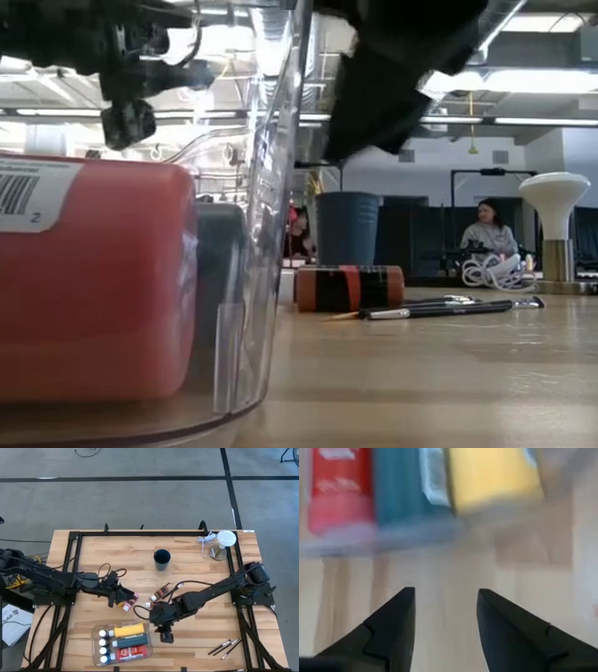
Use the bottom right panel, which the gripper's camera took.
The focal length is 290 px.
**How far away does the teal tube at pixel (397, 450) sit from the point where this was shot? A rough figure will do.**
The camera is 167 millimetres from the teal tube at pixel (397, 450).

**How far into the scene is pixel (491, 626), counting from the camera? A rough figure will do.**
Pixel (491, 626) sits about 91 millimetres away.

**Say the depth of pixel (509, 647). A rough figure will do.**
I'd estimate 78 millimetres.

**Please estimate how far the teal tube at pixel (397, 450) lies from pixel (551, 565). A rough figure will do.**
About 118 millimetres.

